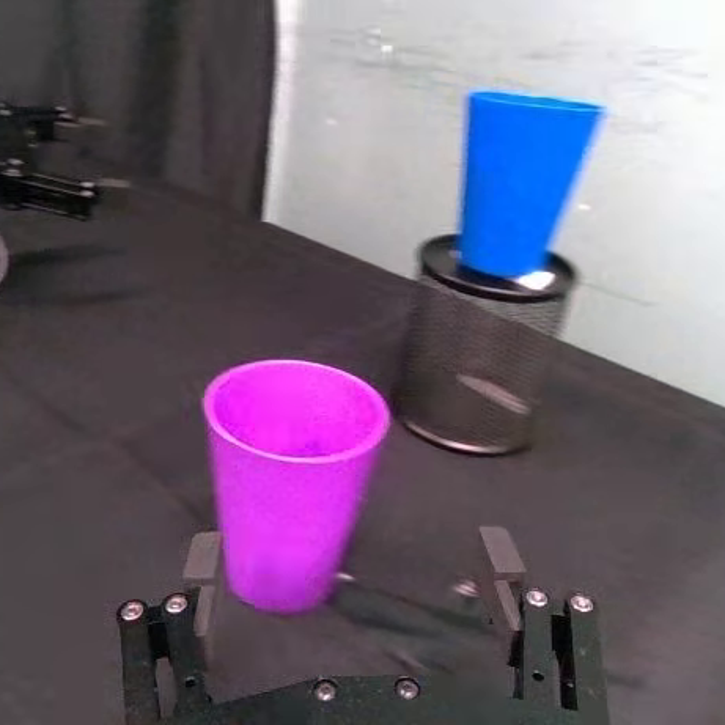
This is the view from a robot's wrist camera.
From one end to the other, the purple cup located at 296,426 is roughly 0.096 meters.
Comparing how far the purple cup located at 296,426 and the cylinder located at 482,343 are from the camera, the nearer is the purple cup.
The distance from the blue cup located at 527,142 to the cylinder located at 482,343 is 0.097 meters.
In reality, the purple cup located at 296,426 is 0.055 meters wide.
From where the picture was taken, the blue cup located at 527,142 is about 0.273 meters away.
